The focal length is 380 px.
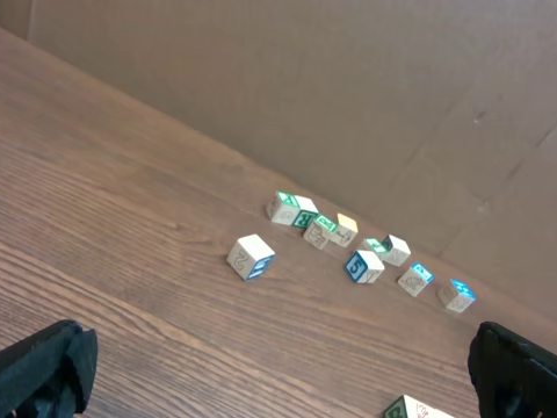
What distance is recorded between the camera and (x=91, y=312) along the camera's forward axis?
0.262 meters

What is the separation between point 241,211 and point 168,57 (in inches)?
11.53

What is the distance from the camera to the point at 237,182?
53.0 centimetres

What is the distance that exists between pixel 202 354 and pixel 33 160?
25.4 cm

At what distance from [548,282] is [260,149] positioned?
54.8cm

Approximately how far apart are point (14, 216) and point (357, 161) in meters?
0.468

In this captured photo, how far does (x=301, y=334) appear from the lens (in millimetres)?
347

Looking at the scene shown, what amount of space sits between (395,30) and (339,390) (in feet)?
1.495

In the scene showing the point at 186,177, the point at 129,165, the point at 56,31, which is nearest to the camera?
the point at 129,165

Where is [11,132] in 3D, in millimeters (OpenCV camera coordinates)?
(-276, -78, 378)

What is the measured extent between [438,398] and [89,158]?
43.7 cm

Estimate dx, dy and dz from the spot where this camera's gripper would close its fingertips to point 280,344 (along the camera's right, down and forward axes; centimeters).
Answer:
(0.5, 8.3, 23.0)

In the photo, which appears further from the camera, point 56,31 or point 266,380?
point 56,31

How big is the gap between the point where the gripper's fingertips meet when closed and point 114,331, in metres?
0.206

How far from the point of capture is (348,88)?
559 millimetres

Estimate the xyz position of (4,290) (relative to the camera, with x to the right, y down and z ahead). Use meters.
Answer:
(-0.183, 0.055, 0.244)

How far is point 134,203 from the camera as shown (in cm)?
38.3

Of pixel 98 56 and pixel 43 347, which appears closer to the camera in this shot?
pixel 43 347

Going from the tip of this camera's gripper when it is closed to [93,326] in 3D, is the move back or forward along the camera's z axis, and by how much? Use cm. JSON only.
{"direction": "forward", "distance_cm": 15.9}

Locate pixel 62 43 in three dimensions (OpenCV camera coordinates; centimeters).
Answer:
(-35.5, -27.1, 60.4)

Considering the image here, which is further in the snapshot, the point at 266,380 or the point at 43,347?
the point at 266,380

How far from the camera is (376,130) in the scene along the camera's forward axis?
58.0cm

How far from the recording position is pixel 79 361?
93 millimetres

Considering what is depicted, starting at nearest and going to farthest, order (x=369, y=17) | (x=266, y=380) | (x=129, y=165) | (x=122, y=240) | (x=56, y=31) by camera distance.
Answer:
1. (x=266, y=380)
2. (x=122, y=240)
3. (x=129, y=165)
4. (x=369, y=17)
5. (x=56, y=31)

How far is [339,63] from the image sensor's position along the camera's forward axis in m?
0.545

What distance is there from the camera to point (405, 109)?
0.560 meters

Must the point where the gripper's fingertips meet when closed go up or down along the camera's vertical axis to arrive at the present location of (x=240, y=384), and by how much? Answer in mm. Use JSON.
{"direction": "down", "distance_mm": 95}
